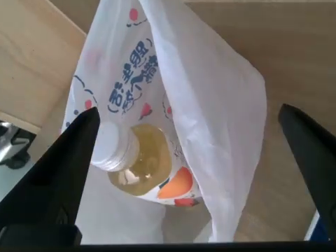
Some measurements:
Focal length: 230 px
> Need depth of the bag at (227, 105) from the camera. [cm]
20.6cm
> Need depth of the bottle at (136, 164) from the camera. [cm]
19.2cm
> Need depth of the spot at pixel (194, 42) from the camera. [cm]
21.5cm
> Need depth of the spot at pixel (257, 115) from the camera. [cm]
24.3cm
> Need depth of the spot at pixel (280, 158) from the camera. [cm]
27.8cm
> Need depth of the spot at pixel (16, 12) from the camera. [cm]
48.3cm
